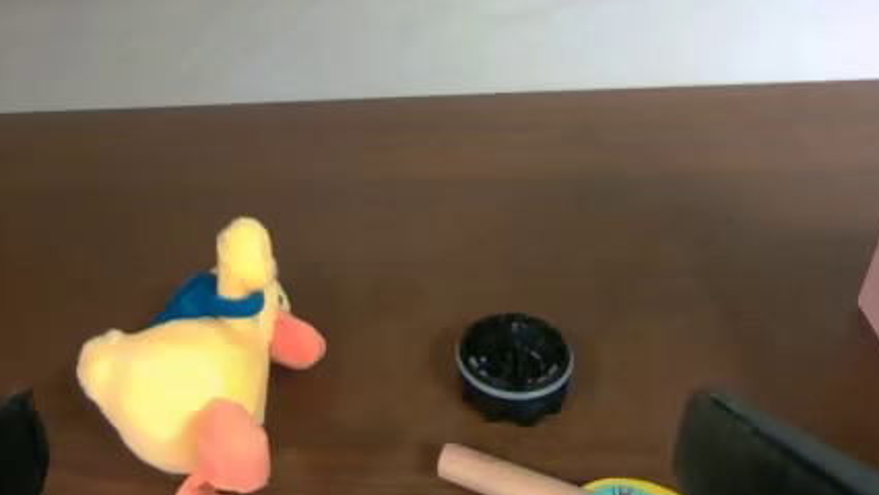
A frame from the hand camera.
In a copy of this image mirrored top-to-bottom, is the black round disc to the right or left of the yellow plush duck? Right.
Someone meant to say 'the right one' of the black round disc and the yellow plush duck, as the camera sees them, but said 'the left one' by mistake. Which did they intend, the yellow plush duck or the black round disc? The black round disc.
